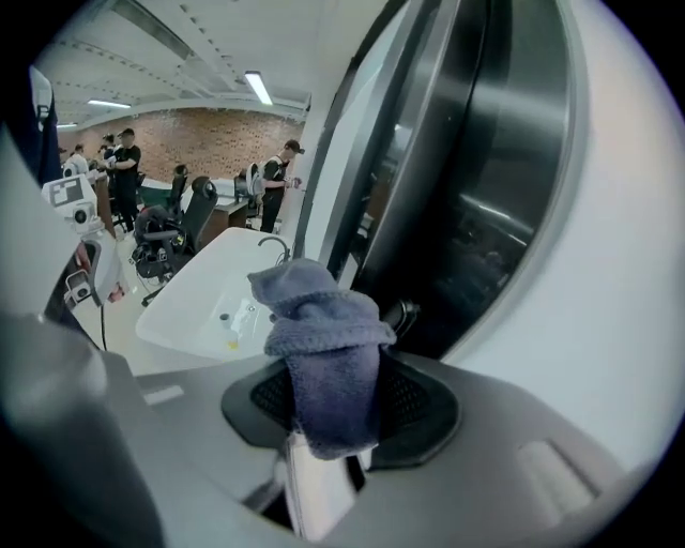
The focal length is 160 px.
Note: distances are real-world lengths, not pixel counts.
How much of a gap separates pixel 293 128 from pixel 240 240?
3121 mm

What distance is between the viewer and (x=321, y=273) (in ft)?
0.362

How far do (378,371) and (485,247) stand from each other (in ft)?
0.305

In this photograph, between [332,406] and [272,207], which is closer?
[332,406]

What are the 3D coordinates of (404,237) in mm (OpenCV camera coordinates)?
(45, -24, 114)

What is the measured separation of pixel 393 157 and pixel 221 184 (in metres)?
4.212

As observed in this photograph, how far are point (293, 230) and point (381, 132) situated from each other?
2623 millimetres

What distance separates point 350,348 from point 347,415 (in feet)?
0.145

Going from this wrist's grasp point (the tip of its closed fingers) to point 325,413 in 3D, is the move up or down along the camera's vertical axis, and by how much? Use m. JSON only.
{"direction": "down", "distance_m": 0.031}

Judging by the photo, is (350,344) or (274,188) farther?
(274,188)

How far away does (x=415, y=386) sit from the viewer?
0.065m

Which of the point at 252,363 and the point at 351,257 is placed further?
the point at 351,257

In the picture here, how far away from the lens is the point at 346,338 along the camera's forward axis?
8.1cm

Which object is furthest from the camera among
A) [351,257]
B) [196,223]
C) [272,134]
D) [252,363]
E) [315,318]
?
[272,134]

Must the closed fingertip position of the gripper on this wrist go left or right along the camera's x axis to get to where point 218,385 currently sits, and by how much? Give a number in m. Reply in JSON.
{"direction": "left", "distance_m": 0.044}

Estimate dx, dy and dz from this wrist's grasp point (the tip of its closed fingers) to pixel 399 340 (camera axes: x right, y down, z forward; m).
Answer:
(0.054, 0.006, 0.016)

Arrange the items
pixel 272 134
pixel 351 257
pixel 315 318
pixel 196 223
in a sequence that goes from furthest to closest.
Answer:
pixel 272 134 → pixel 196 223 → pixel 351 257 → pixel 315 318

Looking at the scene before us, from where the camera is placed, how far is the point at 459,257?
82mm

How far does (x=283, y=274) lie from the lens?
108mm

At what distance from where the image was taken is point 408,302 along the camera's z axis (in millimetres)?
114

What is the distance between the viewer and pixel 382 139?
0.389 feet

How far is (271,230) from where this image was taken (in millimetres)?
2080

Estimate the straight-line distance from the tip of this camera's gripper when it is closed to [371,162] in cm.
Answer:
15.5

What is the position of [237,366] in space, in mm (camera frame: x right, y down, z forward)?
(-53, 49, 65)

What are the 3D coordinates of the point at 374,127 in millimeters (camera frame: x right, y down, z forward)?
(27, -125, 114)

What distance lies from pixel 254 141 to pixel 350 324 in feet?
14.490

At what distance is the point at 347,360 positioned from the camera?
8.0cm
